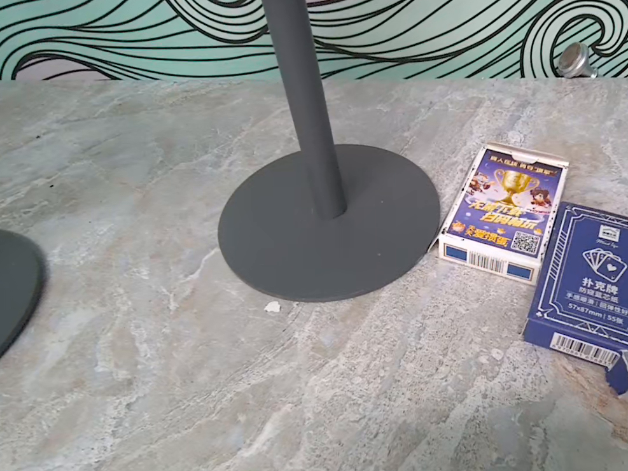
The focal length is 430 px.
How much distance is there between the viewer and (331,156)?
0.865 feet

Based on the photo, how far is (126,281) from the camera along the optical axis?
0.28m

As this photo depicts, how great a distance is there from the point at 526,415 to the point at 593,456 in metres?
0.03

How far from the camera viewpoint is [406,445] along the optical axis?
0.17 meters

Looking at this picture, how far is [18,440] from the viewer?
217 mm

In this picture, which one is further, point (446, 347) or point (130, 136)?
point (130, 136)

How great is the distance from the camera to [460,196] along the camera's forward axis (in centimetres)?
26.2

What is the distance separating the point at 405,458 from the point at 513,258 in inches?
4.60

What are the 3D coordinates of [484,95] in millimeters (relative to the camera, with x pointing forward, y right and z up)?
(371, 154, 117)

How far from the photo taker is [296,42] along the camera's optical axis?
0.727ft

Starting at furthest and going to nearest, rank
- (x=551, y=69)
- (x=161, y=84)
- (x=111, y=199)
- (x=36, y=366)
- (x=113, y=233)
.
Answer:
(x=161, y=84) > (x=551, y=69) > (x=111, y=199) > (x=113, y=233) > (x=36, y=366)

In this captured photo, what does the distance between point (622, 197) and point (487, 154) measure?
9.8 cm

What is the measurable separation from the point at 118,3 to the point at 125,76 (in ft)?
0.20

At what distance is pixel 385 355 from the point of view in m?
0.21

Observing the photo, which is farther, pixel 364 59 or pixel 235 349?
pixel 364 59

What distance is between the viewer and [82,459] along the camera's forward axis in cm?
20.4

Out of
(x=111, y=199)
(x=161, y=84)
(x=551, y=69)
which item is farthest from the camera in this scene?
(x=161, y=84)

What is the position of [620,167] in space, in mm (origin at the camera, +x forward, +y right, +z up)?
(279, 226, 49)

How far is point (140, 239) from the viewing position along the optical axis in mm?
302

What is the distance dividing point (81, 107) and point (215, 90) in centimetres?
10.6

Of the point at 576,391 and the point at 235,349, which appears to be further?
the point at 235,349

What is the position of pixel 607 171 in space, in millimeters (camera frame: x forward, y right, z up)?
(278, 215, 46)

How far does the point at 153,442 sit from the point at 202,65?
356mm
